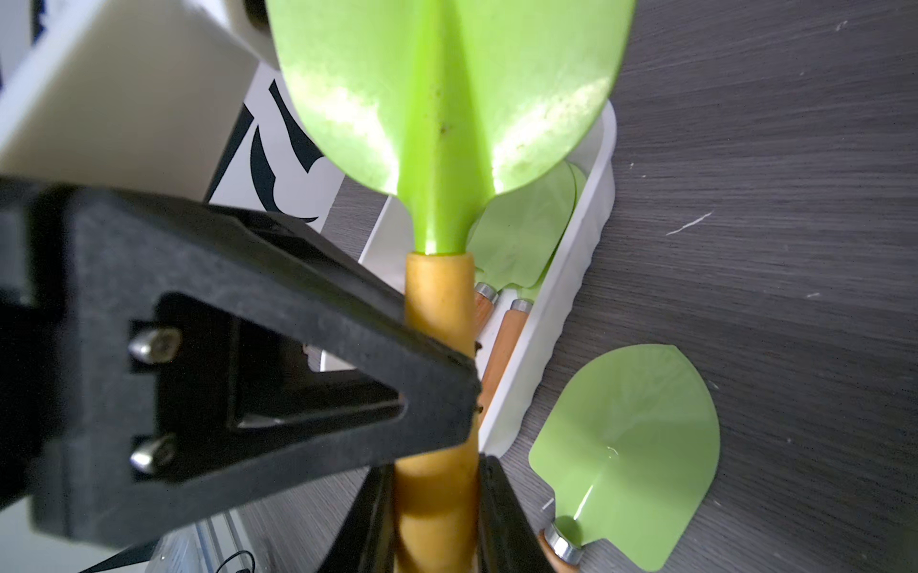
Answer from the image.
[request] How far to the side of the end effector does the brown handle at (514, 319) lie? Give it in inches.
[reply] 1.8 inches to the right.
[request] What's the approach distance from the fingertips to the brown handle at (514, 319)? Give it in inches.
[reply] 4.5 inches.
